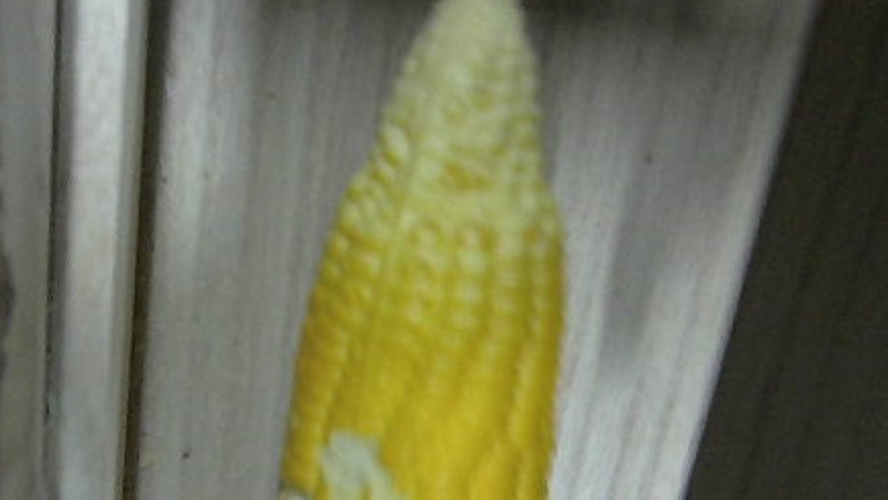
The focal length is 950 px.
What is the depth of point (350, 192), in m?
0.146
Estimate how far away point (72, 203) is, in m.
0.134
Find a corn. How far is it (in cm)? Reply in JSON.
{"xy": [417, 456], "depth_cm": 13.9}
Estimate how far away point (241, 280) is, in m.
0.184
